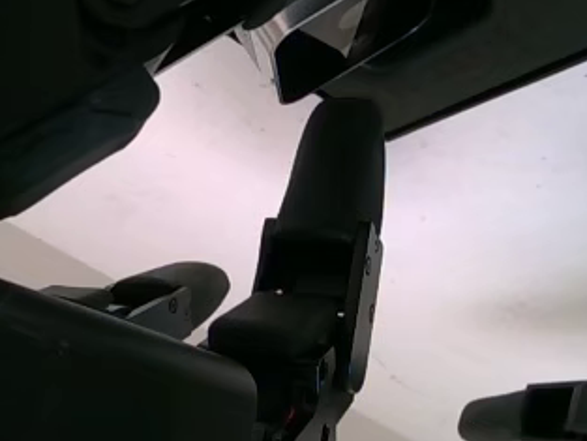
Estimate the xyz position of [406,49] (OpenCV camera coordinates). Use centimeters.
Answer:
(2.6, -4.0, 17.5)

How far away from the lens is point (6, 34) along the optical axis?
7.6cm

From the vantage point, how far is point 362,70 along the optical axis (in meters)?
0.185

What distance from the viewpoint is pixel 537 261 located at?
335 mm

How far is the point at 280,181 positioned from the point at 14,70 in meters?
0.277

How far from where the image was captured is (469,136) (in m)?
0.267

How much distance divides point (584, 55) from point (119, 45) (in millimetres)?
113

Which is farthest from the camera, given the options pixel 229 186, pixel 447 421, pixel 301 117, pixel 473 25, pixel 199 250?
pixel 447 421

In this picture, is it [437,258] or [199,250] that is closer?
[437,258]

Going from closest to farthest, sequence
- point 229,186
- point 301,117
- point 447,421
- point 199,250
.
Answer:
point 301,117 → point 229,186 → point 199,250 → point 447,421

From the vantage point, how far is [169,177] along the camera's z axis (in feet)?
1.303

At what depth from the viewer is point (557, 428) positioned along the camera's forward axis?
0.273 meters

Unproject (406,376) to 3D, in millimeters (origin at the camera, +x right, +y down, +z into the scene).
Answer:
(82, 116, 572)

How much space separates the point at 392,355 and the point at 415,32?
15.79 inches

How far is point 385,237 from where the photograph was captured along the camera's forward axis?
365mm

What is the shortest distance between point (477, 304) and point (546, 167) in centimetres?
14.6

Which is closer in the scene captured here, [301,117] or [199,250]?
[301,117]

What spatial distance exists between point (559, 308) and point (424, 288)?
0.067m

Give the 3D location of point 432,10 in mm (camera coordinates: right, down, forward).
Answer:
(29, -45, 158)

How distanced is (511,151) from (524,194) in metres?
0.029

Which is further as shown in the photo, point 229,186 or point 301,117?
point 229,186

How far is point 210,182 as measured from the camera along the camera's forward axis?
15.10 inches

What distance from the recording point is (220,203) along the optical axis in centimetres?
40.4
